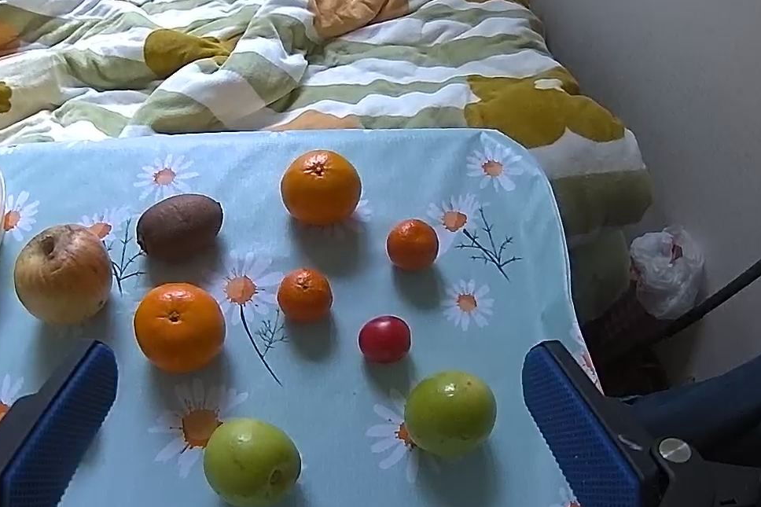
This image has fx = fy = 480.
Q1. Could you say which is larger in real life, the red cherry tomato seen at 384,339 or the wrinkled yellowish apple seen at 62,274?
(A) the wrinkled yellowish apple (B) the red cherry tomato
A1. A

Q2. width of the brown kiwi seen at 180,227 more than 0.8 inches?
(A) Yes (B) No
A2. A

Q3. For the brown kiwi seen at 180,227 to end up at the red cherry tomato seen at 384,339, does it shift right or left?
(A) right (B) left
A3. A

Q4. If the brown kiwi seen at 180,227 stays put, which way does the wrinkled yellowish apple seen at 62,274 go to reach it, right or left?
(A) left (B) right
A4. B

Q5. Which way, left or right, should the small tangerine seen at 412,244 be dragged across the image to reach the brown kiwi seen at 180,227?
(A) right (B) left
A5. B

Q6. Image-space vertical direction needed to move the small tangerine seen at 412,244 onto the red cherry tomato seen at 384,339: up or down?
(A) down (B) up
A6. A

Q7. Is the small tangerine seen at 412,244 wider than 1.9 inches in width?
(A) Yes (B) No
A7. B

